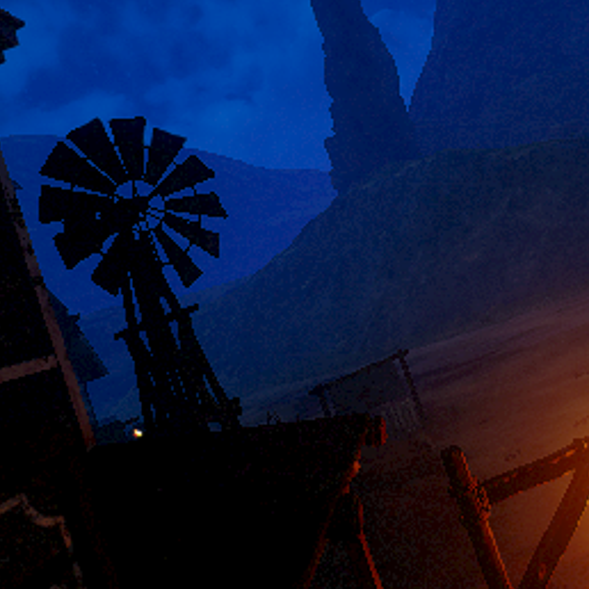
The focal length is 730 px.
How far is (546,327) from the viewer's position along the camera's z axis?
106ft

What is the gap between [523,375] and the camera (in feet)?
79.3

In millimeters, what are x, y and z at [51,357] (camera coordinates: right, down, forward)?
(-1899, 453, 6497)

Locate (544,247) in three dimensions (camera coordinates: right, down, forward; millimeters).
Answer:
(16337, -3077, 45471)

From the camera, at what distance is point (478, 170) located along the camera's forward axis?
5472 cm

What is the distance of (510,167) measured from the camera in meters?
50.6

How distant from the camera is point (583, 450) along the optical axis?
213 inches

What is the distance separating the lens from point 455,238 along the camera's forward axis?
5102cm

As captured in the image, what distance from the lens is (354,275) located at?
64.4 metres

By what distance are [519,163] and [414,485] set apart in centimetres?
4161

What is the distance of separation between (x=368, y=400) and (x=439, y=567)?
11.1m

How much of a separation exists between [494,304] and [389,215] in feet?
66.1

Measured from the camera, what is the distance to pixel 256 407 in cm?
4605

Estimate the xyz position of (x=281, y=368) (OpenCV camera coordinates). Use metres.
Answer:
(-0.54, 5.82, 63.44)

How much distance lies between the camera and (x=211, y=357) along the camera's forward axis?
7336 cm
